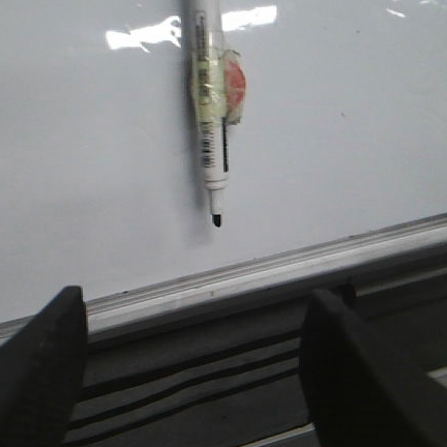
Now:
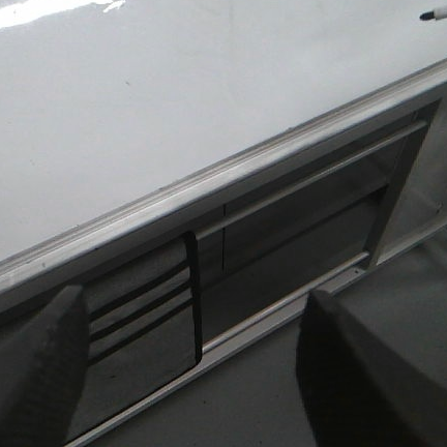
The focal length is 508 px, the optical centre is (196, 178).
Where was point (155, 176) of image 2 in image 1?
[348, 221]
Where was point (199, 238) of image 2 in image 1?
[359, 295]
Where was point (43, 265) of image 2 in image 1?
[213, 294]
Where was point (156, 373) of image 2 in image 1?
[267, 423]
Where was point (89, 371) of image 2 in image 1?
[205, 406]
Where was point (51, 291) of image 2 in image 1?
[198, 317]
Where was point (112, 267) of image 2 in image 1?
[261, 305]
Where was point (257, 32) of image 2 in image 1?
out of view
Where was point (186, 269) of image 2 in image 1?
hidden
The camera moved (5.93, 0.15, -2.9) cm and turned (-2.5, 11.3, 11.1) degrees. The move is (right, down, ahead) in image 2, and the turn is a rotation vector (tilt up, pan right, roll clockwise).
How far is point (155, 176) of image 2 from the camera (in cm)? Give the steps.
Match in image 1: (348, 221)
Lens distortion: small
With the camera's turn undone = (348, 221) rotated by (2.5, -11.3, -11.1) degrees = (247, 178)
Shift in x = 247 - 155 = 92 px
Pixels from centre = 247 - 196 = 51 px
Depth = (focal length * move right - pixels from centre * move ahead) / shift = (508 * 5.93 - 51 * (-2.9)) / 92 = (3012.44 - (-147.9)) / 92 = 3160.34 / 92 = 34.4 cm
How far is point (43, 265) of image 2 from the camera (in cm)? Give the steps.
Match in image 1: (213, 294)
Lens distortion: small
With the camera's turn undone = (213, 294) rotated by (2.5, -11.3, -11.1) degrees = (133, 276)
Shift in x = 133 - 43 = 90 px
Pixels from centre = 133 - 196 = -63 px
Depth = (focal length * move right - pixels from centre * move ahead) / shift = (508 * 5.93 - (-63) * (-2.9)) / 90 = (3012.44 - 182.7) / 90 = 2829.74 / 90 = 31.4 cm
